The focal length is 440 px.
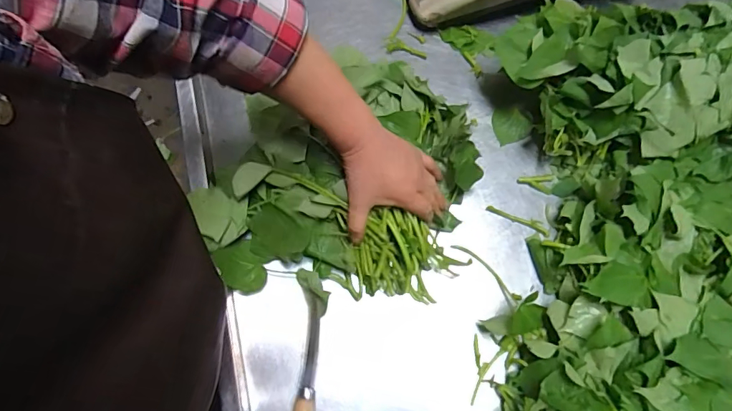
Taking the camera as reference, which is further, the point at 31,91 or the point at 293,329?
the point at 293,329

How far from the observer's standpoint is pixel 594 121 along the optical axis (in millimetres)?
506

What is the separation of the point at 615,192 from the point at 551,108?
117mm

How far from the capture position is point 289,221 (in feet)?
1.645

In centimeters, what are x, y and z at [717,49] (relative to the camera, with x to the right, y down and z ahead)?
(38.4, -17.1, 48.0)

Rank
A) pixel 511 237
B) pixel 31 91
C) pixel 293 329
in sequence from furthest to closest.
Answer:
1. pixel 293 329
2. pixel 511 237
3. pixel 31 91

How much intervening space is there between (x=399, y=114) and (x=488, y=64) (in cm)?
19.5

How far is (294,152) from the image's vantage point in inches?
19.28

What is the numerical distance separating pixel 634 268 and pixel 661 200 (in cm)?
8.2

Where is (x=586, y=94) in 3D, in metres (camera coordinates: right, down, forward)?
(0.248, -0.124, 0.493)

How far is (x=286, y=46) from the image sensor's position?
13.63 inches

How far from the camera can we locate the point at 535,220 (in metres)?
0.538

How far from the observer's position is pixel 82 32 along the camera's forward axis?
245mm

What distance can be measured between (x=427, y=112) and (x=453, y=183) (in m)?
0.090

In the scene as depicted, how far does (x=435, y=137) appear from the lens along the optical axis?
0.553m

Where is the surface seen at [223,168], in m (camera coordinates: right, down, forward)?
(-0.174, -0.045, 0.535)

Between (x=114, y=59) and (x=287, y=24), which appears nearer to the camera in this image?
(x=114, y=59)

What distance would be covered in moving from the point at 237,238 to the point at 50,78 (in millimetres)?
300

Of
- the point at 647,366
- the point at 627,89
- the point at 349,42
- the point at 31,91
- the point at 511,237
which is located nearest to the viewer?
the point at 31,91

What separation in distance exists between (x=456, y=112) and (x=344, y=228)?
0.195m

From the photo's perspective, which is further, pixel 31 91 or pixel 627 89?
pixel 627 89

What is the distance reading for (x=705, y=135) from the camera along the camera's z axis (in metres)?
0.477

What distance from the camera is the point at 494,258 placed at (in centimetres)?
53.4
